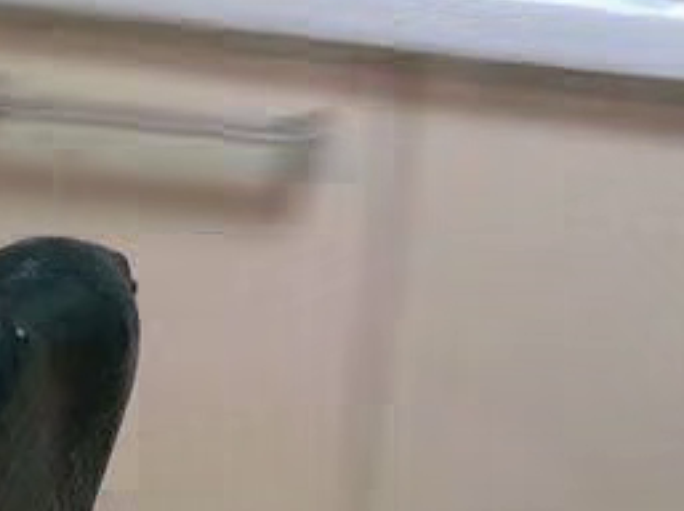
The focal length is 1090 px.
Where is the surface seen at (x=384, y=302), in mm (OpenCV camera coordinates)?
(25, 27, 633)

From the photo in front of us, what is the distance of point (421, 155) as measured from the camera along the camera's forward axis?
59.1 cm

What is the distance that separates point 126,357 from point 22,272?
0.62 inches

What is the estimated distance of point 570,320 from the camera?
628 millimetres

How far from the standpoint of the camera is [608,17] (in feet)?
1.769

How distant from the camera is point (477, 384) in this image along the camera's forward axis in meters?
0.652

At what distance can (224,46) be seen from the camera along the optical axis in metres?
0.572

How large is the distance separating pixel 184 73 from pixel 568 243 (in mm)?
231

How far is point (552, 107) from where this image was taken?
1.877ft

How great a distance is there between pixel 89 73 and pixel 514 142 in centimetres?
23.2

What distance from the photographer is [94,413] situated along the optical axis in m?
0.092

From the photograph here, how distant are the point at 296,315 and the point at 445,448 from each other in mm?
128

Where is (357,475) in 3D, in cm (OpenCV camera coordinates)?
(1.1, 13.6, 68.8)

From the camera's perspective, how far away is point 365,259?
622 millimetres

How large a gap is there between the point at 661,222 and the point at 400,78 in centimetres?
16.6

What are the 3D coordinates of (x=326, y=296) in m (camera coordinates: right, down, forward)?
(-0.009, 0.023, 0.634)

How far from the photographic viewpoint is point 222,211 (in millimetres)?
615
